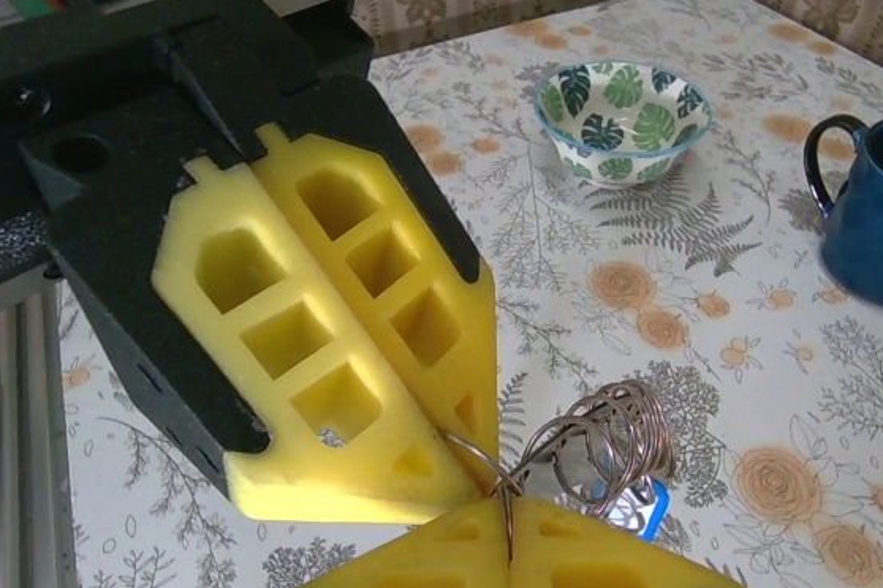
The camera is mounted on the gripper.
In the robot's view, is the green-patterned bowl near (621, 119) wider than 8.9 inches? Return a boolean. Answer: False
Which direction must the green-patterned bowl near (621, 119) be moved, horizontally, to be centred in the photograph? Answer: Left.
